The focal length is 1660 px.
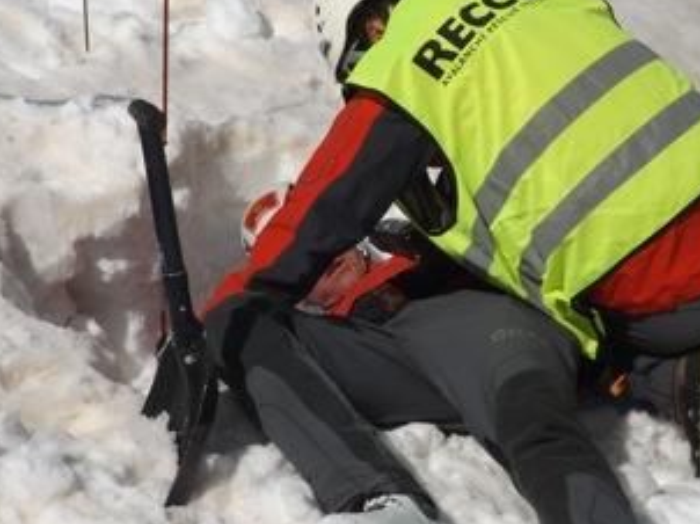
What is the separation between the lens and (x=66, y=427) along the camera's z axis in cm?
337

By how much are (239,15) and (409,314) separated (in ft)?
7.23

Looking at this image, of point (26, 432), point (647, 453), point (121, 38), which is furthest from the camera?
point (121, 38)

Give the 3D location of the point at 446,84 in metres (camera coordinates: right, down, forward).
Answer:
(0.20, -0.37, 3.49)

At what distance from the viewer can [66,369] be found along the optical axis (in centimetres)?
346

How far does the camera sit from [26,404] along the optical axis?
3.38m

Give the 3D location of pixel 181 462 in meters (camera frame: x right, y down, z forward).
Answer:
(-0.32, 0.38, 3.16)

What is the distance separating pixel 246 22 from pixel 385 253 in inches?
60.2

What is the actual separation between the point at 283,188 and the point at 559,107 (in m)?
1.44

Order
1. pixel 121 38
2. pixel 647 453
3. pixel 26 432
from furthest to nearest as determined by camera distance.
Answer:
pixel 121 38 > pixel 647 453 > pixel 26 432

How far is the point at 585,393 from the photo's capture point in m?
3.83

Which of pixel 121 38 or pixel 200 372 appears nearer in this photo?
pixel 200 372

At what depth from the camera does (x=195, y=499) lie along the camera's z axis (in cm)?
315

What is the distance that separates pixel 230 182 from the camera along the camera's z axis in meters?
4.90

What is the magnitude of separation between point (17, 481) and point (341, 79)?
142cm

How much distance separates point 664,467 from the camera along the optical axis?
148 inches

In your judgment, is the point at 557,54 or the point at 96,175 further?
the point at 96,175

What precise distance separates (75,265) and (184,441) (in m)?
1.15

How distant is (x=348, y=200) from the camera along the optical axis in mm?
3495

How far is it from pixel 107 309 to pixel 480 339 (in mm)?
1228

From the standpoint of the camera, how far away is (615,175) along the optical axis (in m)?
3.46

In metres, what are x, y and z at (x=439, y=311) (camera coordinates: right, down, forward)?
(0.20, 0.11, 3.69)

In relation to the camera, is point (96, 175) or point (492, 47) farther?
point (96, 175)
